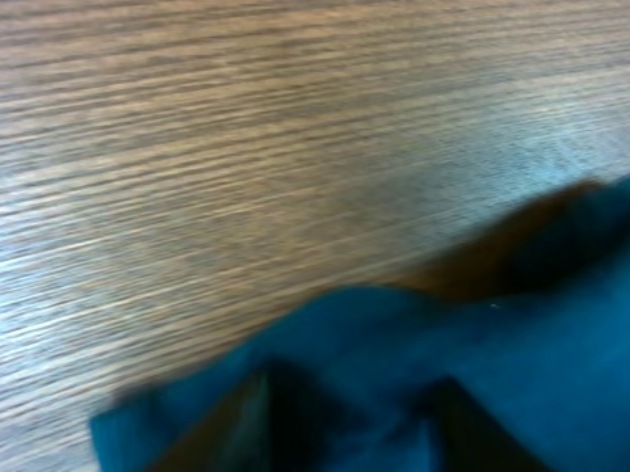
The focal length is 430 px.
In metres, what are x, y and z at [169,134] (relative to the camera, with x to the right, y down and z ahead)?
(-0.034, -0.024, 0.102)

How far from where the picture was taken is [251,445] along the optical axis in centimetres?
7.8

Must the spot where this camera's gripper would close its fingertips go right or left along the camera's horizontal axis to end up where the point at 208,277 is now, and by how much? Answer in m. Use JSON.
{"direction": "left", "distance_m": 0.033}

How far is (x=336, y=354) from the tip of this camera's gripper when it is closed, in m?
0.010

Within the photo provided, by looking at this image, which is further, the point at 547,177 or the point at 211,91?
the point at 547,177

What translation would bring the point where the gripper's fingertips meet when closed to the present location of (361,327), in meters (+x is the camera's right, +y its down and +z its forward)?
(0.004, -0.011, 0.011)

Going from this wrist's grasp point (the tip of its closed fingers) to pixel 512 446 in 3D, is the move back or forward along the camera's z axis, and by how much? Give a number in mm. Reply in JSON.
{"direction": "back", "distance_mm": 36}

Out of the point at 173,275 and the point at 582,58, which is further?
the point at 582,58

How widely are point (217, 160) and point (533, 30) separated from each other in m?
0.102

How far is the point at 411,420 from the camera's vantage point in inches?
3.85

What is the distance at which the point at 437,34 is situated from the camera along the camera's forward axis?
11.7 centimetres

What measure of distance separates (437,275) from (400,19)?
2.83 inches

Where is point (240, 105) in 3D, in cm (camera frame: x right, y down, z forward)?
(-1.8, -3.2, 10.6)

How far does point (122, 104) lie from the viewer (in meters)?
0.100

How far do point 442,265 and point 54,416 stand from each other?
0.101 metres

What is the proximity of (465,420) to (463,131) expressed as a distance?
0.082m

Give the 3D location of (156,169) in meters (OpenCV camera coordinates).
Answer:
(-0.036, -0.015, 0.102)

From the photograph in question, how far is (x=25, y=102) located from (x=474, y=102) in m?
0.111

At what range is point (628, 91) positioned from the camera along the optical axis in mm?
133

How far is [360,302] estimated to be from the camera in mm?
111

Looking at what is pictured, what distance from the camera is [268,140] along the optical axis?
107 mm

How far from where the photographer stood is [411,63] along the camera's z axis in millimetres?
115

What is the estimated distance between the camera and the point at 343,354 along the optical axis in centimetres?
10.3

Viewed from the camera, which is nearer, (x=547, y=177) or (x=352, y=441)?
(x=352, y=441)

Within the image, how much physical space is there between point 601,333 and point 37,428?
0.464ft
